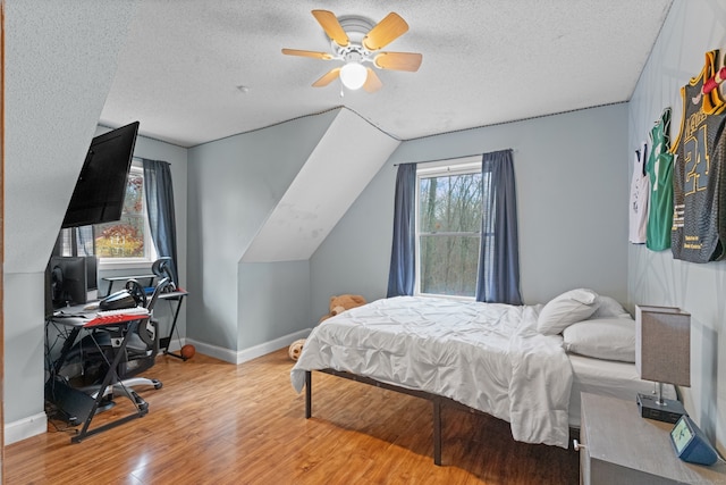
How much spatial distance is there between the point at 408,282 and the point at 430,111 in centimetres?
191

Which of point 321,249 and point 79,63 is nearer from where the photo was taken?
point 79,63

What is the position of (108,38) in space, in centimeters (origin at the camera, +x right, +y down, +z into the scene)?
(-125, -101, 170)

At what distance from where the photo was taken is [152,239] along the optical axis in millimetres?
3982

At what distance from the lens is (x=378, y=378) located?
242cm

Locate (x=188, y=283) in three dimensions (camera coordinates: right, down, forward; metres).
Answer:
(-2.22, 0.52, 4.39)

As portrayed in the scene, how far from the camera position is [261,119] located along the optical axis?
3.50 meters

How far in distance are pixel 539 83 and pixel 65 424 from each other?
446 centimetres

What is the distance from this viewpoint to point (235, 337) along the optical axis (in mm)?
3883

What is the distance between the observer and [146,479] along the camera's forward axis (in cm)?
198

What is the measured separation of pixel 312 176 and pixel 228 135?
47.3 inches

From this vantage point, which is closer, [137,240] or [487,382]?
[487,382]

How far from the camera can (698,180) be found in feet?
4.41

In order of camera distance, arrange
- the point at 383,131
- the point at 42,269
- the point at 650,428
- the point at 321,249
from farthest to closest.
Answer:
the point at 321,249 > the point at 383,131 > the point at 42,269 > the point at 650,428

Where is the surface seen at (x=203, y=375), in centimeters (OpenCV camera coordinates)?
(-163, 136, 352)

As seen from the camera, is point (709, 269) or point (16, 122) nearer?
point (709, 269)

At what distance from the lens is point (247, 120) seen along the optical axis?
11.5 feet

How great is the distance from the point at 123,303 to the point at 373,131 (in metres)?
2.81

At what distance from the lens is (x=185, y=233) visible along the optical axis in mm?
4434

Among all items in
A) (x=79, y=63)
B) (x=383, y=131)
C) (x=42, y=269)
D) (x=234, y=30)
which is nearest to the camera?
(x=79, y=63)

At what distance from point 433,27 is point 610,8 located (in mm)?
931

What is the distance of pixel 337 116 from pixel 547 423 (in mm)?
2822

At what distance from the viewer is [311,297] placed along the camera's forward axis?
489 centimetres
